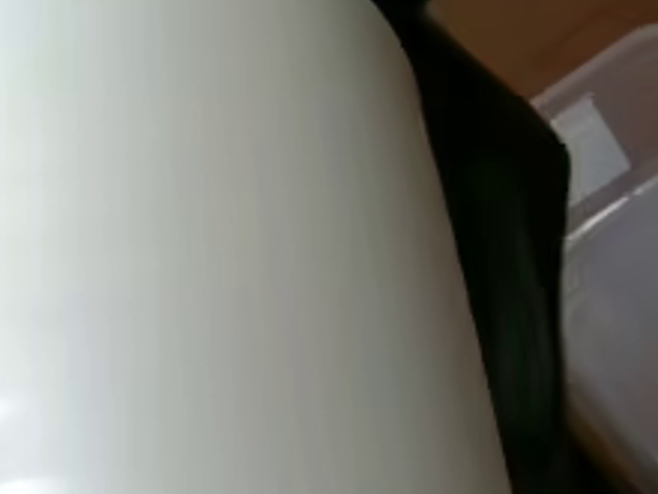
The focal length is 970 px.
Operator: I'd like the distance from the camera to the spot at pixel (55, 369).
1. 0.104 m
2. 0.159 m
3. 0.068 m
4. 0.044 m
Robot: 3.
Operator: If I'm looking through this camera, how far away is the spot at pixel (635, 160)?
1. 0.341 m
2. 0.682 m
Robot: 2.
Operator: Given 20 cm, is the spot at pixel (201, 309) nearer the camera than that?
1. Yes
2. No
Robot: 1.
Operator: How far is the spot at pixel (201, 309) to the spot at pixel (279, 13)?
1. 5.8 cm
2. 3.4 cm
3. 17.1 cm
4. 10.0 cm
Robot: 2.
